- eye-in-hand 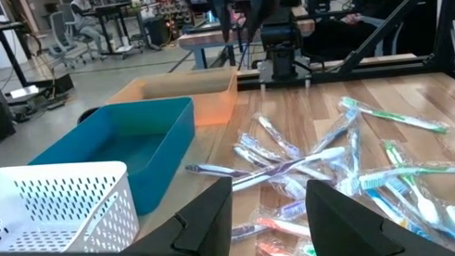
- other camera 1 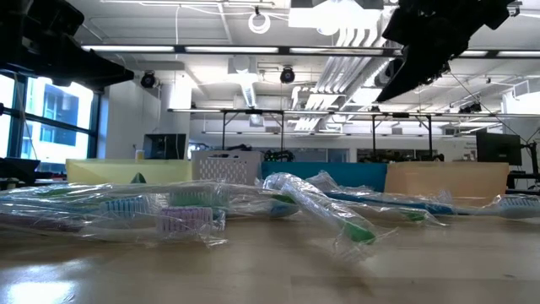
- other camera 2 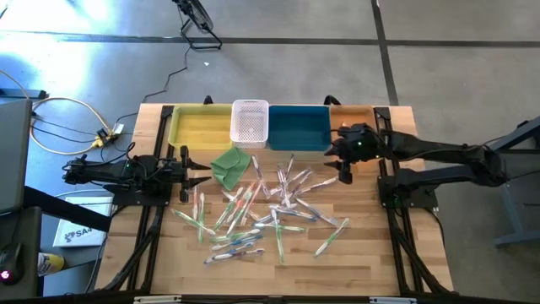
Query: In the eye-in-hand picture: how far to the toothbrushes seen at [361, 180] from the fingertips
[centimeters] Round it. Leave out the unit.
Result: 27
